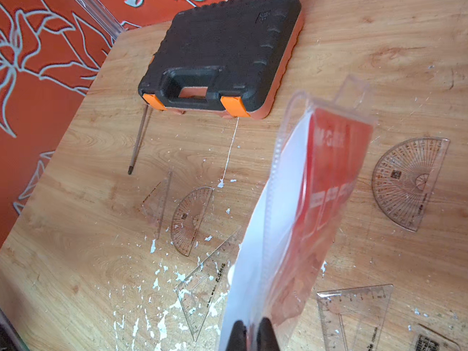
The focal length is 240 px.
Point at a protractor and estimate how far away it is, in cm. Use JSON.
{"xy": [407, 169], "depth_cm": 25.6}
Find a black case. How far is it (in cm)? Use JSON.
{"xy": [223, 46], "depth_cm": 37.8}
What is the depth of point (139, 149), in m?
0.479
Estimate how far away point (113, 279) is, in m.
0.387
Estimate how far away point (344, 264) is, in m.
0.251
